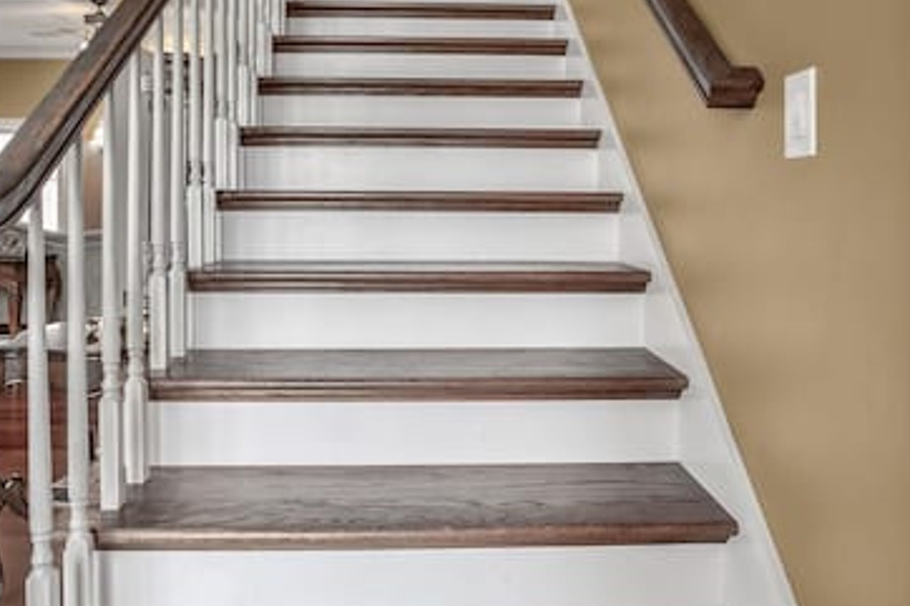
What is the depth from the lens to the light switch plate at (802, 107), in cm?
145.5
